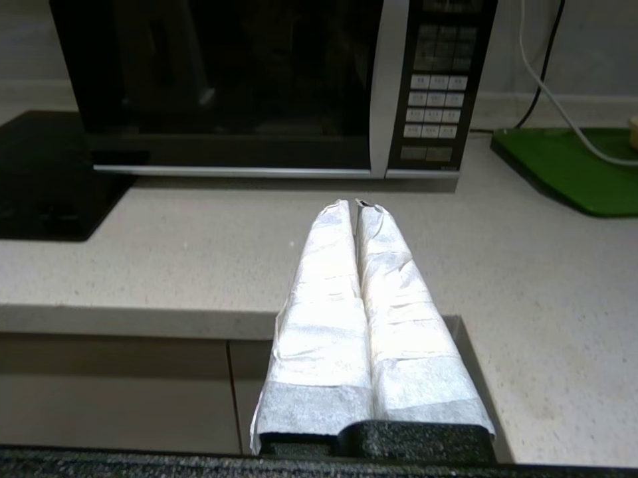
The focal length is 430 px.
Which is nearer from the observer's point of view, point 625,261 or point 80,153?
point 625,261

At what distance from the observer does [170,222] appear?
20.18 inches

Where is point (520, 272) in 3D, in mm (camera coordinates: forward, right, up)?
(449, 210, -35)

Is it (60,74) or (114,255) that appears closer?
(114,255)

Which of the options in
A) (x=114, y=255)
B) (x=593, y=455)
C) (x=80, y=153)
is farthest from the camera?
(x=80, y=153)

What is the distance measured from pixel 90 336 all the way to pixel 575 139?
79.6 centimetres

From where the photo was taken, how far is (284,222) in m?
0.519

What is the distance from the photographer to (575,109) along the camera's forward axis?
0.853m

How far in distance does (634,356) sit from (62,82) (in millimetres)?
1025

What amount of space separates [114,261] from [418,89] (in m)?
0.389

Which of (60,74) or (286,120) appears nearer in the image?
(286,120)

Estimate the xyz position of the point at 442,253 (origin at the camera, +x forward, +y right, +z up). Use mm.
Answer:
(475, 136, -16)

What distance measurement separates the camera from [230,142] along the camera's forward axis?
1.757 feet

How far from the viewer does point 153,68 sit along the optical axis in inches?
19.12

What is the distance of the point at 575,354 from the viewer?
362 millimetres

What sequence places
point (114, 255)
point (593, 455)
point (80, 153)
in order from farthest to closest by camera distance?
point (80, 153), point (114, 255), point (593, 455)

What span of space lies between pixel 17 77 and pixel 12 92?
0.034m

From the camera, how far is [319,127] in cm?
52.6

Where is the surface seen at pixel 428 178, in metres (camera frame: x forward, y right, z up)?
(0.620, 0.157, 0.087)

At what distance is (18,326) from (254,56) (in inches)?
14.60

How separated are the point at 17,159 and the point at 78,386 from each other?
0.379m

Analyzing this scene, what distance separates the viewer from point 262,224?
51.5 centimetres

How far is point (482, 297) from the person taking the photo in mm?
417
